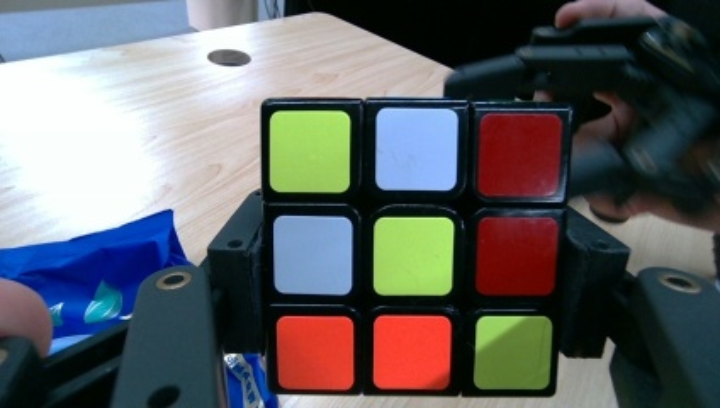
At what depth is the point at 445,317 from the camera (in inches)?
3.01

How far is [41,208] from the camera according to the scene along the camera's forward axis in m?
0.23

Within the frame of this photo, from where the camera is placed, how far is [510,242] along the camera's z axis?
75mm

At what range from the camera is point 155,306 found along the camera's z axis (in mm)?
63

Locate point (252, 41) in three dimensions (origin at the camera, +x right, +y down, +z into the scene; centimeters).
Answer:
(-13.9, -21.3, 48.4)

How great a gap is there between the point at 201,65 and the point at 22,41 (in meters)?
1.50

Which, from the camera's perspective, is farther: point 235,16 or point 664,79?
point 235,16

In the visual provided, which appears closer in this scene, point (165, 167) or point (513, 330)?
point (513, 330)

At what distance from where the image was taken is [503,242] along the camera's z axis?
75 mm

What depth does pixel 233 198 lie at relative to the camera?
268 millimetres

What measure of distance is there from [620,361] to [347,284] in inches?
2.15

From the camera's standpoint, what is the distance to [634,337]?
0.07 m

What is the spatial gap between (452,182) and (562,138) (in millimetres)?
23

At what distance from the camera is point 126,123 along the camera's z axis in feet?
1.02

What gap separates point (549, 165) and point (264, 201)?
0.06m

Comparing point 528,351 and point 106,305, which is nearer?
point 528,351

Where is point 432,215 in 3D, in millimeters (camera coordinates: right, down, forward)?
(15, 2, 74)

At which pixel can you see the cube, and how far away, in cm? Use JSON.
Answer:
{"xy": [411, 247], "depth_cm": 7.5}
